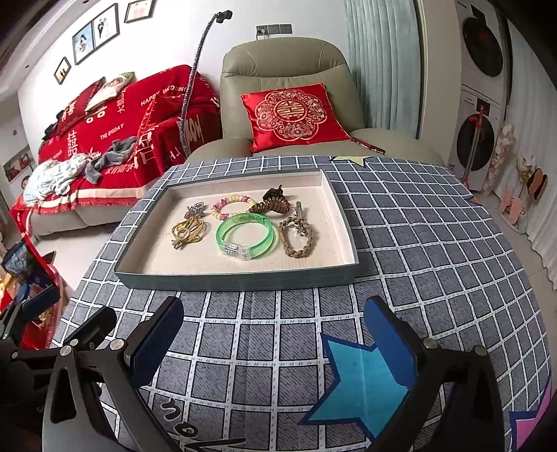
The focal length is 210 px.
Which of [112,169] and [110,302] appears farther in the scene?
[112,169]

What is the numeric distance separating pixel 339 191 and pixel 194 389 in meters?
0.349

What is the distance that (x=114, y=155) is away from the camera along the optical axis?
918mm

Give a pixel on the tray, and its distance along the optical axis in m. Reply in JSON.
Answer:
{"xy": [237, 278], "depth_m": 0.207}

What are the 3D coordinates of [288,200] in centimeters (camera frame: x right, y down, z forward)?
(2.5, -5.9, 33.8)

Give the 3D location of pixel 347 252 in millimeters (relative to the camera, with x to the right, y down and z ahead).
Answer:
(84, 17, 230)

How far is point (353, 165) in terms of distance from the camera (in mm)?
426

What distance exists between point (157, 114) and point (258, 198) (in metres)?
0.931

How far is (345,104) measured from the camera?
92.7 cm

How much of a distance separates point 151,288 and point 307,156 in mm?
417

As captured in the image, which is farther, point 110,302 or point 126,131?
point 126,131

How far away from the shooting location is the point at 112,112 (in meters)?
1.137

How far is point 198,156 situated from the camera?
2.267 ft

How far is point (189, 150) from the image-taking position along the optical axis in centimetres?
100.1

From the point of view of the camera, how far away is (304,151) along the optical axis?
0.739 meters

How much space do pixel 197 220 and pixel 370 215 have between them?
0.861 feet

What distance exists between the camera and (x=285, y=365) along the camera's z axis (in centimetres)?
16.4

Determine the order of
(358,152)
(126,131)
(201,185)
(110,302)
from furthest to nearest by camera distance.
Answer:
(126,131) → (358,152) → (201,185) → (110,302)
